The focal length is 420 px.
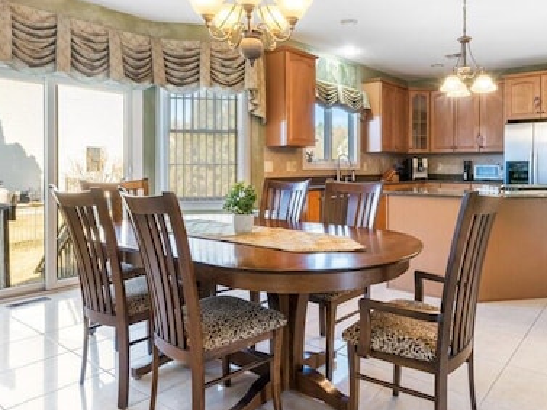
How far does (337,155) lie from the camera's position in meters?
5.84

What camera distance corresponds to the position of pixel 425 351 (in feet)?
5.08

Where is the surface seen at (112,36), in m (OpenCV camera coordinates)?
(-1.41, -1.53, 4.00)

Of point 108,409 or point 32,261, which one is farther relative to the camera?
point 32,261

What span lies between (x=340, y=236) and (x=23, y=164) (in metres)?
3.12

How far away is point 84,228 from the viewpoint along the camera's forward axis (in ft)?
7.12

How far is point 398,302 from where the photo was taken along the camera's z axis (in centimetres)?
195

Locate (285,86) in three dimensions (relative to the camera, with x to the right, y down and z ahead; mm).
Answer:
(141, -1296, 4540)

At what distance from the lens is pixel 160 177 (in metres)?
4.54

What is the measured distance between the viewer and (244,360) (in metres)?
2.33

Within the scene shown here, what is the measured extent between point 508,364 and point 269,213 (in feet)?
6.06

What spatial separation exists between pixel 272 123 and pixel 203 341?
3.29m

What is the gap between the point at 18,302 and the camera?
3973mm

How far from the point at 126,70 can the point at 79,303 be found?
2070mm

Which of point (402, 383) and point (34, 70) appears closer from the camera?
point (402, 383)

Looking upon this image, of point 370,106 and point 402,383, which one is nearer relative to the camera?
point 402,383

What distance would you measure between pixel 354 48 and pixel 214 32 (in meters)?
3.13

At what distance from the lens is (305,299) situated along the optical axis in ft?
6.84

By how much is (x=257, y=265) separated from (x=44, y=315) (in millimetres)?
2585

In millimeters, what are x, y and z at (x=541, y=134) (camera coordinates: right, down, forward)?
(3544, -929, 5025)

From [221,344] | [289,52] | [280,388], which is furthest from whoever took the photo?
[289,52]

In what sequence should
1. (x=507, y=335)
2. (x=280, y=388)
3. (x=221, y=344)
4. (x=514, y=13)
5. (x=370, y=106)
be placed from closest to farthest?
(x=221, y=344)
(x=280, y=388)
(x=507, y=335)
(x=514, y=13)
(x=370, y=106)

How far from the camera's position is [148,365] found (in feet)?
8.29
